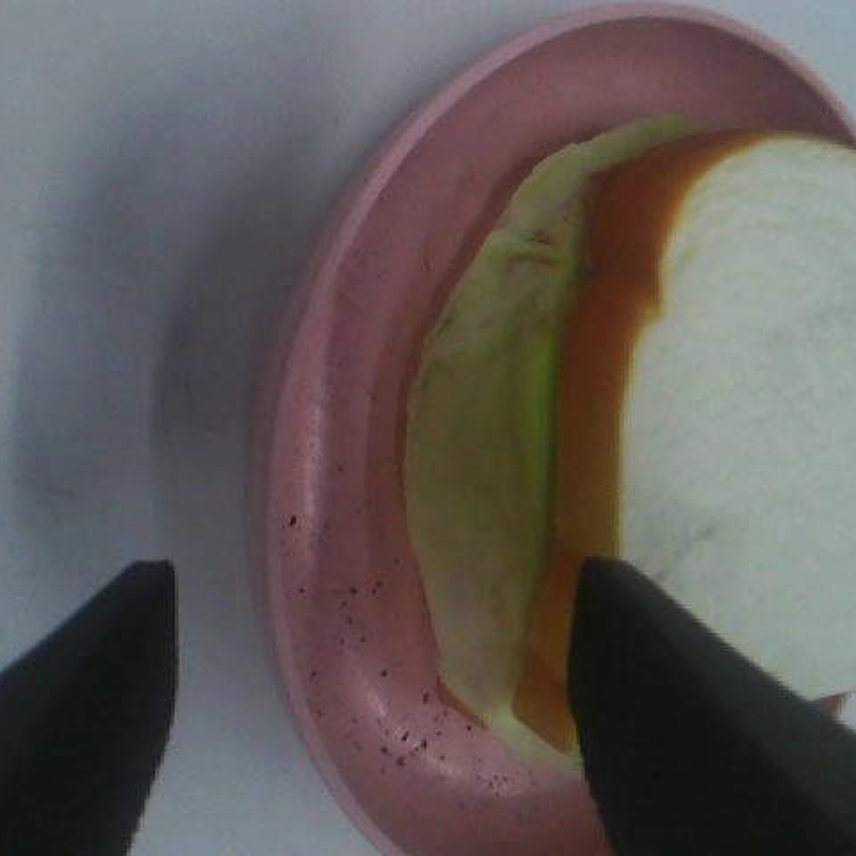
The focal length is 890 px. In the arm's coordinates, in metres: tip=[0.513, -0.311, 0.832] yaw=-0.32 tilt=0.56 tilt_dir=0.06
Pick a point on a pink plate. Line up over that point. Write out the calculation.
Pink plate: at (419, 776)
Spot straight below the gripper: (180, 488)
Offset right in the image ≈ 0.055 m
Offset up in the image ≈ -0.077 m
Image right, in the arm's axes = (cos(yaw), sin(yaw)) = (cos(-0.32), sin(-0.32)) = (0.949, -0.315)
Image up, in the arm's axes = (-sin(yaw), cos(yaw)) = (0.315, 0.949)
Move = offset right × image right + offset up × image up = 0.055 × (0.949, -0.315) + (-0.077) × (0.315, 0.949) = (0.028, -0.090) m
Goal = tip + move = (0.513, -0.311) + (0.028, -0.090) = (0.541, -0.401) m
Distance to move = √(0.028² + (-0.090)²) = 0.094 m
Already lined up (within 0.02 m)? 0.094 ≥ 0.02, so no
